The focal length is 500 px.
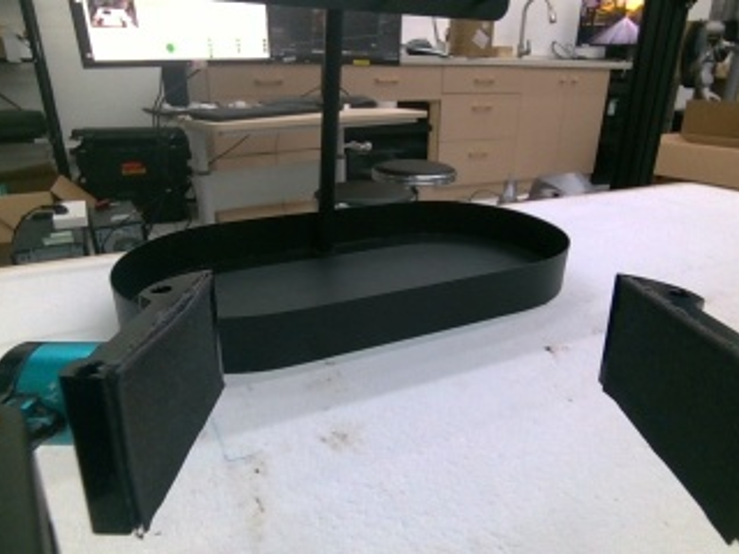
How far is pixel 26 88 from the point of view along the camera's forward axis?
2644mm

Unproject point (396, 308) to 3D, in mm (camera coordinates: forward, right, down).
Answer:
(265, 14, 16)

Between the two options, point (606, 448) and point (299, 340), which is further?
point (299, 340)

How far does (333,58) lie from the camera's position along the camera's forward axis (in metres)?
0.34

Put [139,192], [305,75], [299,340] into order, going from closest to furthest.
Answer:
1. [299,340]
2. [305,75]
3. [139,192]

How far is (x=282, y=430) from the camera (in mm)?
209

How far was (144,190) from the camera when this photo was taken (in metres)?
2.69

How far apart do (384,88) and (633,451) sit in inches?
79.09

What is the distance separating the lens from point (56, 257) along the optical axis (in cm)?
132.9

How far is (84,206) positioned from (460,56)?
5.869 feet

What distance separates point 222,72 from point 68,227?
4.123 feet

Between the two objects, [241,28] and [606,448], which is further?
[241,28]

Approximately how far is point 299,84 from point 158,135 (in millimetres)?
771

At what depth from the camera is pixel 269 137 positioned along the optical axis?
1.99 meters

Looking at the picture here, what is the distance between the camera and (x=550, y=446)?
7.93 inches

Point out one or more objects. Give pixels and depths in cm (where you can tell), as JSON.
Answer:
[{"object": "bench", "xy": [474, 462], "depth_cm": 19.3}, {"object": "thin black post", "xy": [331, 118], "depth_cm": 35.9}, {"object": "black oval metal tray", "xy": [359, 287]}]

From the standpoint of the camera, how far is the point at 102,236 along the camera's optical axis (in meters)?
1.55

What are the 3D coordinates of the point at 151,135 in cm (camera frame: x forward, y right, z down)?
(254.9, -112.0, -72.9)
